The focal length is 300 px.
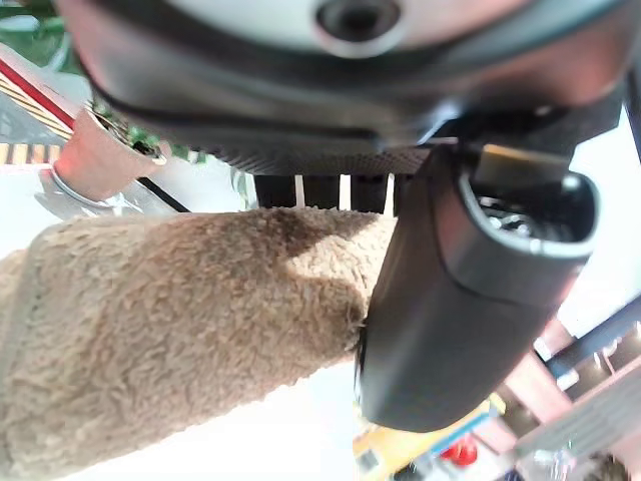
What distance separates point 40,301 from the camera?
0.08 m

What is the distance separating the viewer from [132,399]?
0.263ft

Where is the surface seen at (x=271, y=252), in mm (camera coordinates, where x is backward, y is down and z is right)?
(-94, 0, -20)

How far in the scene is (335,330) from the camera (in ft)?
0.29

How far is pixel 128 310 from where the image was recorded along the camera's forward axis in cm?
8.2

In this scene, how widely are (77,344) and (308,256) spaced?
64 millimetres

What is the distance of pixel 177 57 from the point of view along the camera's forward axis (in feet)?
0.15

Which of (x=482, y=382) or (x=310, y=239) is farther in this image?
(x=310, y=239)

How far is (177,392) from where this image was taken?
0.278ft

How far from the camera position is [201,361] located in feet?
0.28

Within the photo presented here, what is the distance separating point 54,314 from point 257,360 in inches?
2.10

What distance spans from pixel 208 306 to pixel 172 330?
11 millimetres

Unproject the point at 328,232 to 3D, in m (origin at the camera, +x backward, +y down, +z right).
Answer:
(-0.099, -0.006, -0.002)

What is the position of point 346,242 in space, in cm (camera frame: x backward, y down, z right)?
(-9.8, -0.3, 0.3)

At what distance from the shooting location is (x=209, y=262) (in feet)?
0.30

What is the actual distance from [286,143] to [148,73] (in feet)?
0.08

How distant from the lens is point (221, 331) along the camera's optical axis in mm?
89

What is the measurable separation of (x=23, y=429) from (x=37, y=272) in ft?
0.12

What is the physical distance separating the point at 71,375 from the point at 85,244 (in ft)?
0.12

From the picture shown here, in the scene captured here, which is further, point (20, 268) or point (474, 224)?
point (20, 268)
